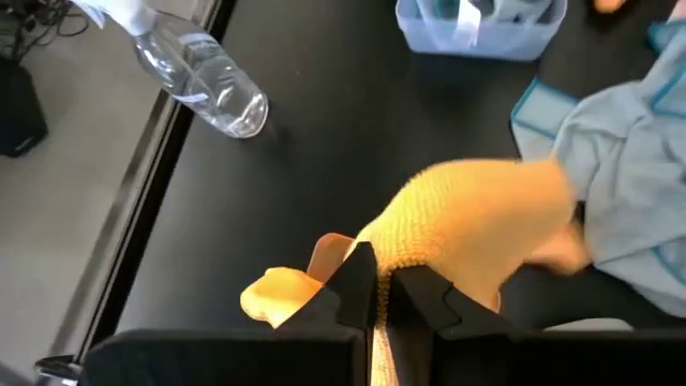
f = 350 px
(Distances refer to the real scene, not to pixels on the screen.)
Query: Give me the direct distance from pixel (265, 85) to pixel (88, 74). Use a full sentence.
Result: Taking depth into account, pixel (265, 85) and pixel (88, 74) are 83.5 inches apart.
Query: How far off is pixel (661, 125) from whoever took this picture? Tell me briefly.
Result: Pixel (661, 125) appears at a camera distance of 14.0 inches.
Query: From the camera's viewpoint, is pixel (80, 239) closer in than pixel (327, 321)?
Result: no
Query: Distance of pixel (265, 85) from camera < 30 inches?
Result: yes
